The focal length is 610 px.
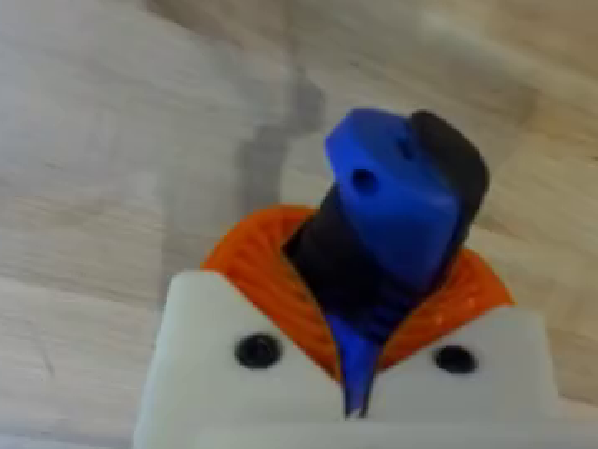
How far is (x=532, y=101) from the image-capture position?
11.76 inches

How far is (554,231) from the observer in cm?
33.3

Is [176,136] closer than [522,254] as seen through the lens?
Yes

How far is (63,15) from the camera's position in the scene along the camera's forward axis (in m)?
0.252

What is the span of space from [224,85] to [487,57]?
12.7 centimetres

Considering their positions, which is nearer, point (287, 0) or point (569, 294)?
point (287, 0)

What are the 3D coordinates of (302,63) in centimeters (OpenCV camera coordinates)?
(0.2, -7.4, 27.4)

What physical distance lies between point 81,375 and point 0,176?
0.111 metres

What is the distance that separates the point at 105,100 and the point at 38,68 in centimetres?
2.9

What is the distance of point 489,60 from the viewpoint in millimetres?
286

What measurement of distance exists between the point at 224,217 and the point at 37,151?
0.088 meters

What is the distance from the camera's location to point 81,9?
252 millimetres

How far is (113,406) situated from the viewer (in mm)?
334

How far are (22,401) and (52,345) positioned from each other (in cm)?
3.7

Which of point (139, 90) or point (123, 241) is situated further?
point (123, 241)

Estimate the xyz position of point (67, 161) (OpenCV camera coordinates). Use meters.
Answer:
(-0.103, -0.029, 0.278)

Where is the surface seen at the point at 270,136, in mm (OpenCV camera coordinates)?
(-13, -42, 287)

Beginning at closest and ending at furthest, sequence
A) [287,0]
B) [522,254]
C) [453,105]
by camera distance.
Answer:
[287,0]
[453,105]
[522,254]

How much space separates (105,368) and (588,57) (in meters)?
0.294

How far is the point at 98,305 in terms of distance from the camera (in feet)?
1.015

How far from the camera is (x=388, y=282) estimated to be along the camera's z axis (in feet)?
0.497

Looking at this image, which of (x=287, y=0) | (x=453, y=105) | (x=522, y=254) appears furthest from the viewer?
(x=522, y=254)

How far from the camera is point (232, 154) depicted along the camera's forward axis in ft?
0.945
